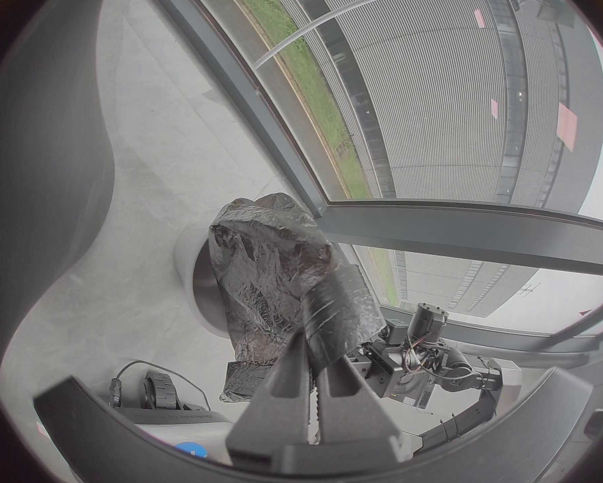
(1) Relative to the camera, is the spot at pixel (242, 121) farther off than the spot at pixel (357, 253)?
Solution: No
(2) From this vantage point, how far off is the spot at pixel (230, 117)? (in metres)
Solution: Approx. 0.418 meters
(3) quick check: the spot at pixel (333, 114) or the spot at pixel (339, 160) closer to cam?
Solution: The spot at pixel (333, 114)
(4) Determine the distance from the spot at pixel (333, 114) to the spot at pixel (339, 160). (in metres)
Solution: Approx. 0.161 meters
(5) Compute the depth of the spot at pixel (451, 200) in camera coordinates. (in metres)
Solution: Approx. 0.432 meters
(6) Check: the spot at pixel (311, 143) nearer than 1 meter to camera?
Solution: Yes
